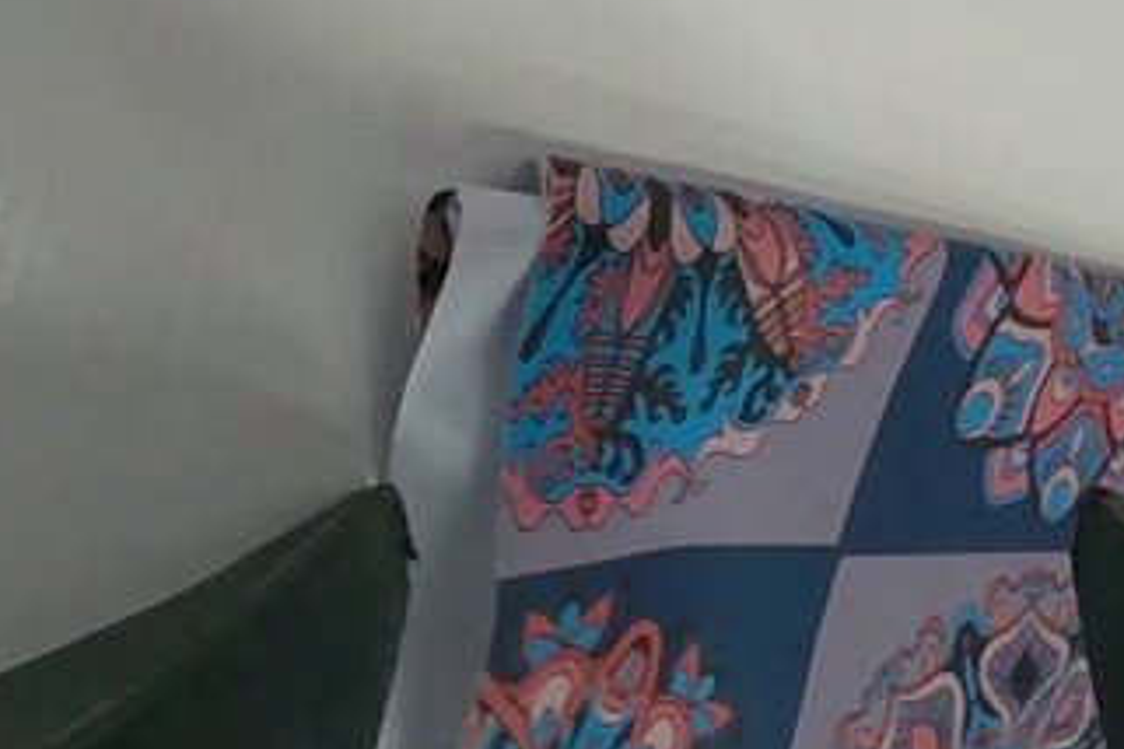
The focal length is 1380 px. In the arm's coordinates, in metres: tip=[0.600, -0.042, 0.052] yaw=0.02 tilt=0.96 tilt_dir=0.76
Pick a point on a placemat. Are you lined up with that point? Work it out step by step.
Placemat: pixel (674, 337)
Spot straight below the gripper: (574, 454)
Gap right in the image ≈ 0.015 m
Gap up in the image ≈ 0.012 m
Image right, in the arm's axes = (cos(yaw), sin(yaw)) = (cos(0.02), sin(0.02)) = (1.000, 0.020)
Image up, in the arm's axes = (-sin(yaw), cos(yaw)) = (-0.020, 1.000)
Move = gap right · image right + gap up · image up = 0.015 · (1.000, 0.020) + 0.012 · (-0.020, 1.000) = (0.015, 0.012) m
Target = tip + move = (0.600, -0.042) + (0.015, 0.012) = (0.615, -0.030) m
Distance to move = √(0.015² + 0.012²) = 0.019 m
Lined up (within 0.02 m)? 0.019 < 0.02, so yes
